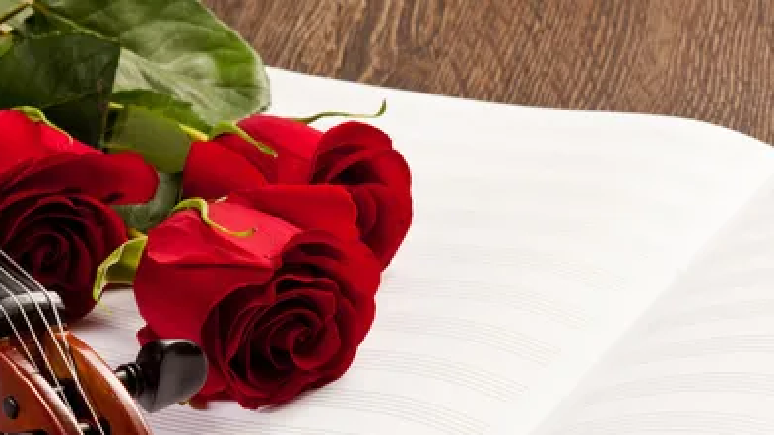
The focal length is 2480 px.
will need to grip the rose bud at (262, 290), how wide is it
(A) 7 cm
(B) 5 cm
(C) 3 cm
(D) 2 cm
(A) 7 cm
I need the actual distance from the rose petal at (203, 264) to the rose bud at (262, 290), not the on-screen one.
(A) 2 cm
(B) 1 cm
(A) 2 cm
